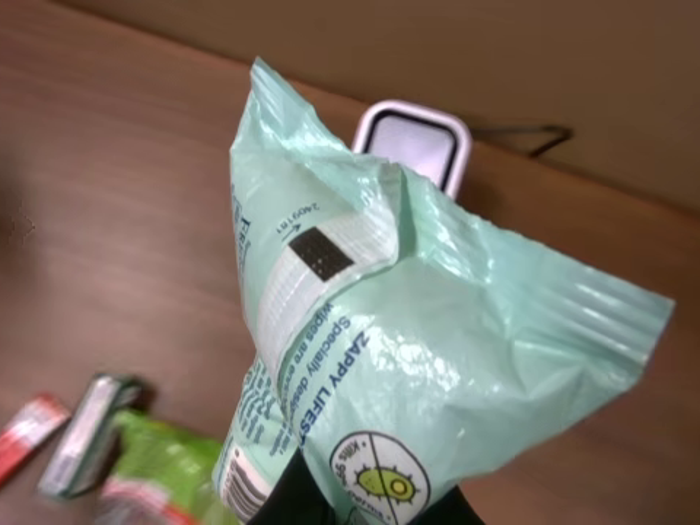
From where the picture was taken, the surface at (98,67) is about 19.5 inches away.
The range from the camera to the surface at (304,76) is 19.0 inches.
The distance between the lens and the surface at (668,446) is 14.8 inches.
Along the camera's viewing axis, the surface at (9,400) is 15.7 inches out.
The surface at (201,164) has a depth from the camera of 18.1 inches.
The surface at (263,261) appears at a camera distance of 3.4 inches.
